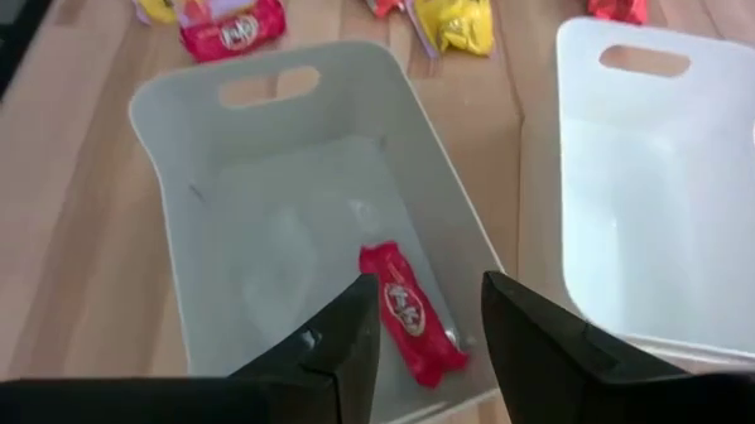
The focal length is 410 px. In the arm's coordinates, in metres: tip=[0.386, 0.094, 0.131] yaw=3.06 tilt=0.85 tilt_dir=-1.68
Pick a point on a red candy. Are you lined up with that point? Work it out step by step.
Red candy: pixel (409, 331)
Spot straight below the gripper: (415, 367)
Offset right in the picture ≈ -0.003 m
Offset up in the picture ≈ 0.019 m
Picture right, in the arm's axes = (cos(yaw), sin(yaw)) = (cos(3.06), sin(3.06)) = (-0.997, 0.082)
Picture up, in the arm's axes = (-sin(yaw), cos(yaw)) = (-0.082, -0.997)
Move = offset right × picture right + offset up × picture up = -0.003 × (-0.997, 0.082) + 0.019 × (-0.082, -0.997) = (0.001, -0.019) m
Goal = tip + move = (0.386, 0.094) + (0.001, -0.019) = (0.387, 0.075) m
Length of the move = √(0.001² + (-0.019)²) = 0.019 m
Lined up (within 0.02 m)? 0.019 < 0.02, so yes
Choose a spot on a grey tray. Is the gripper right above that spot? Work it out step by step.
Grey tray: pixel (227, 201)
Spot straight below the gripper: (415, 367)
Offset right in the picture ≈ -0.118 m
Offset up in the picture ≈ 0.102 m
Picture right, in the arm's axes = (cos(yaw), sin(yaw)) = (cos(3.06), sin(3.06)) = (-0.997, 0.082)
Picture up, in the arm's axes = (-sin(yaw), cos(yaw)) = (-0.082, -0.997)
Move = offset right × picture right + offset up × picture up = -0.118 × (-0.997, 0.082) + 0.102 × (-0.082, -0.997) = (0.109, -0.111) m
Goal = tip + move = (0.386, 0.094) + (0.109, -0.111) = (0.495, -0.017) m
Length of the move = √(0.109² + (-0.111)²) = 0.156 m
Lined up (within 0.02 m)? 0.156 ≥ 0.02, so no
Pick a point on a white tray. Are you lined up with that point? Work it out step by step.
White tray: pixel (668, 164)
Spot straight below the gripper: (415, 367)
Offset right in the picture ≈ 0.192 m
Offset up in the picture ≈ 0.149 m
Picture right, in the arm's axes = (cos(yaw), sin(yaw)) = (cos(3.06), sin(3.06)) = (-0.997, 0.082)
Picture up, in the arm's axes = (-sin(yaw), cos(yaw)) = (-0.082, -0.997)
Move = offset right × picture right + offset up × picture up = 0.192 × (-0.997, 0.082) + 0.149 × (-0.082, -0.997) = (-0.204, -0.133) m
Goal = tip + move = (0.386, 0.094) + (-0.204, -0.133) = (0.182, -0.039) m
Length of the move = √((-0.204)² + (-0.133)²) = 0.244 m
Lined up (within 0.02 m)? 0.244 ≥ 0.02, so no
